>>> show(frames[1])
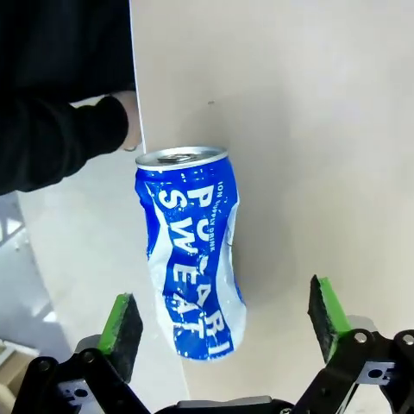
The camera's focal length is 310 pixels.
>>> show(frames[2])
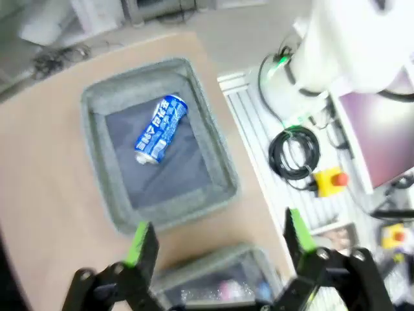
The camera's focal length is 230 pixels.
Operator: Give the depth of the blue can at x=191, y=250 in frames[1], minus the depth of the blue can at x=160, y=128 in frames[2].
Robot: -25.1 cm
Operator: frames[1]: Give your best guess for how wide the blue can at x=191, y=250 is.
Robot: 4.8 cm
